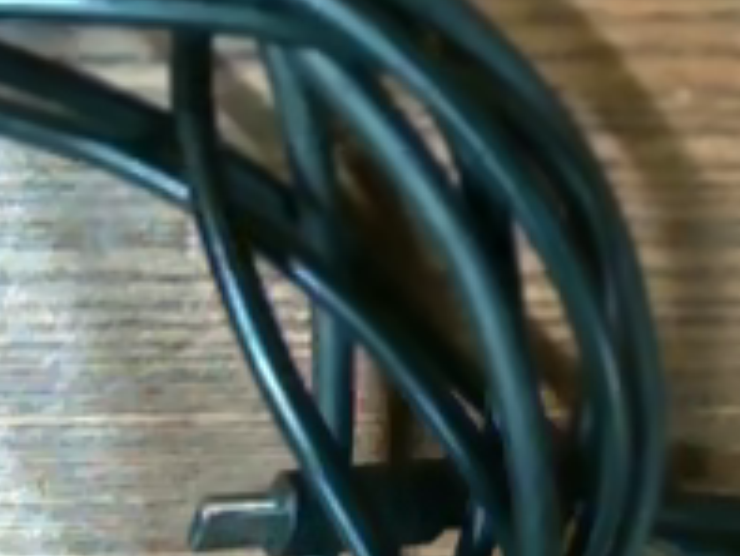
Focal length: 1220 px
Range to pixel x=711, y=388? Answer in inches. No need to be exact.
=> Estimated at 5 in.
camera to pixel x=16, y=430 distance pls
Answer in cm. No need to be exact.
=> 13 cm or so.
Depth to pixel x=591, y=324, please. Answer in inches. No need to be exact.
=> Around 4 in.
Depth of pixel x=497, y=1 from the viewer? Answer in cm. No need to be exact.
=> 11 cm or so.
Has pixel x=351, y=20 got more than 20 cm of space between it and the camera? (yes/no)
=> No
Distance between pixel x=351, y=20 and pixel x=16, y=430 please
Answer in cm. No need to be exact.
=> Straight line: 6 cm.
